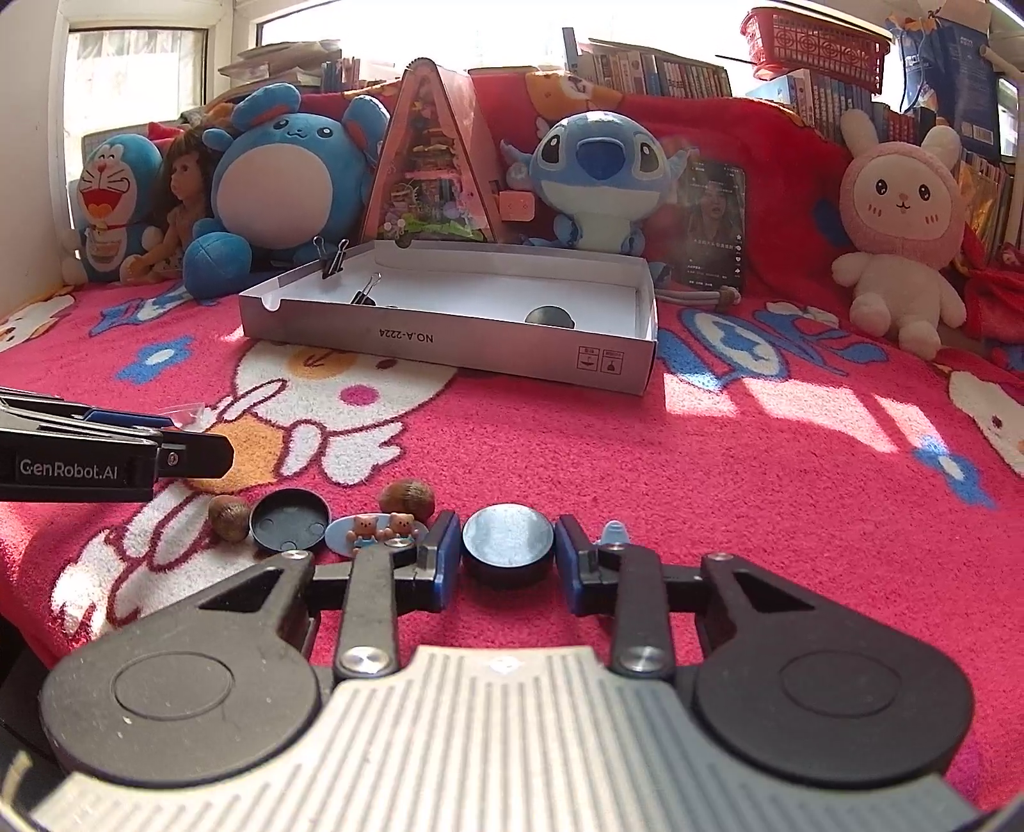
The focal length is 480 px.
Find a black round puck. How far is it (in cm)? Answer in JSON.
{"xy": [507, 543], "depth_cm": 13.9}
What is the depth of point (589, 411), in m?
0.257
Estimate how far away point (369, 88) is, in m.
0.500
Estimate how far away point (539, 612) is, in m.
0.144
